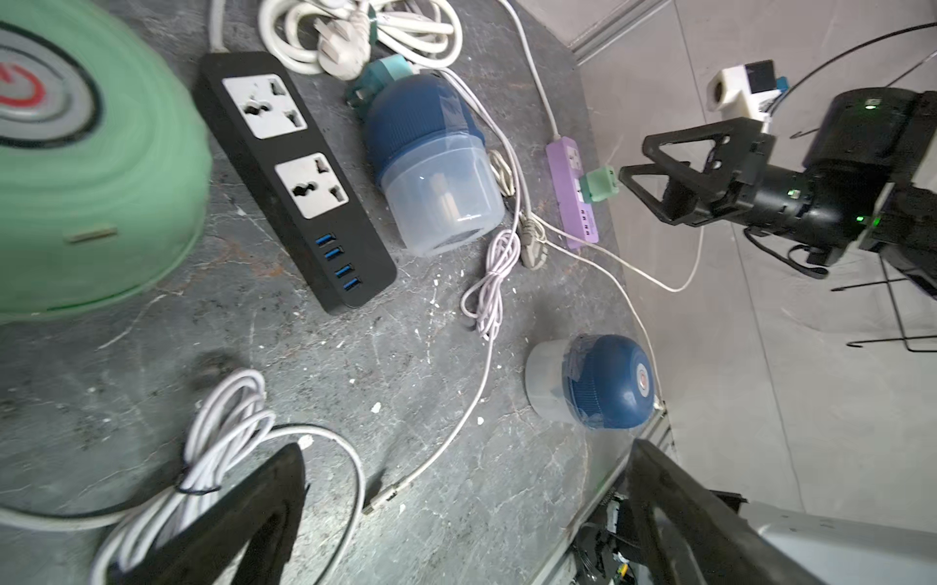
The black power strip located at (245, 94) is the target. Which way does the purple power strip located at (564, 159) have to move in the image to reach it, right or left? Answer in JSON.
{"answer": "left"}
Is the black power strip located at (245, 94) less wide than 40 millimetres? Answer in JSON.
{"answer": false}
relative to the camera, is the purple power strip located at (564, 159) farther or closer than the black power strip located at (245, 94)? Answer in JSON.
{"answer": "farther"}
